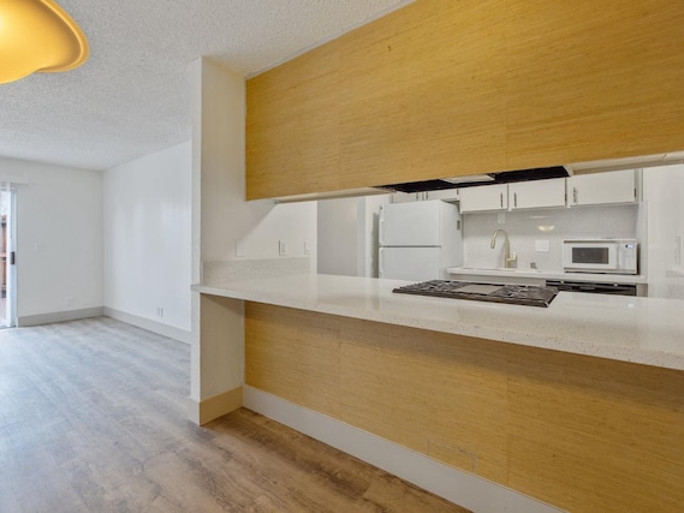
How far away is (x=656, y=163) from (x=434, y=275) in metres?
2.56

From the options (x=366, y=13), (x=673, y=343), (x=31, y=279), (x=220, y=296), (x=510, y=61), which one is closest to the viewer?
(x=673, y=343)

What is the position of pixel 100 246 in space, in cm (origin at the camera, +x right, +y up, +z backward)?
(-408, 16, -591)

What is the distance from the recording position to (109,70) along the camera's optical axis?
95.6 inches

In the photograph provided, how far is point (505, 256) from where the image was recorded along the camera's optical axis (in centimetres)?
396

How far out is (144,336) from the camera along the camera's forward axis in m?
4.58

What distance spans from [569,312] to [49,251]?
6.68m

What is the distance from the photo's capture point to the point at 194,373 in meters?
2.37

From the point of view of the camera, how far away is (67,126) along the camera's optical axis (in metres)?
3.60

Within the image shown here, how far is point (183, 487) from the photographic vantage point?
5.66 feet

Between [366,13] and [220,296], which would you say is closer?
[366,13]

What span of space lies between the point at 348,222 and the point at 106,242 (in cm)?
422

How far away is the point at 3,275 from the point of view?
16.5ft

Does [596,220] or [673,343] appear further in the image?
[596,220]

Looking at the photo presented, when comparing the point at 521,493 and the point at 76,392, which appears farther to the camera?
the point at 76,392

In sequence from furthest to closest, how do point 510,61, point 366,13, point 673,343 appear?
point 366,13 > point 510,61 > point 673,343

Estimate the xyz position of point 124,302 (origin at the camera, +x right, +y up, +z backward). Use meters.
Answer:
(-3.38, -0.71, -5.43)

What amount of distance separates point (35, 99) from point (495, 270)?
14.7ft

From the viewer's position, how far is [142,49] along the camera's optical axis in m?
2.17

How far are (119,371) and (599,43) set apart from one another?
421 centimetres

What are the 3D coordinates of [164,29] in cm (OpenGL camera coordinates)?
(-100, 128, -196)

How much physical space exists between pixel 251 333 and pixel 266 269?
0.48m

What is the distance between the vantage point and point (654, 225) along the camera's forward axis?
2431mm
